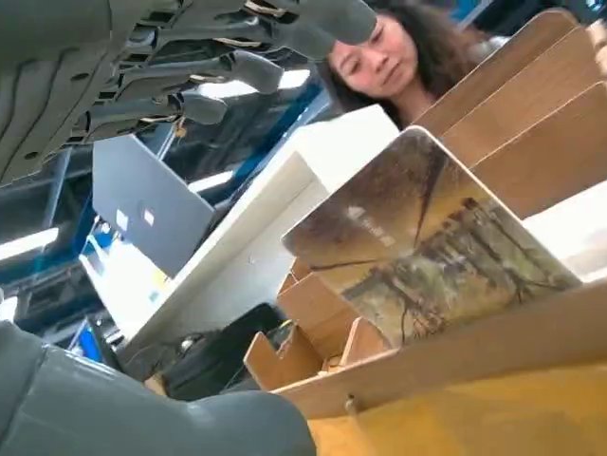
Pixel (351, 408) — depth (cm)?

14.6 centimeters

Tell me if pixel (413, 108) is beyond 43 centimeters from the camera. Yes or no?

Yes

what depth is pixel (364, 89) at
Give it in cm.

79.1 centimeters

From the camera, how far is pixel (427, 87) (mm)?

787 millimeters

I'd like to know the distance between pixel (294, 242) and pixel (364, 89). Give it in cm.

73.3 centimeters

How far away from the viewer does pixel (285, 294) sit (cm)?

26.0 centimeters

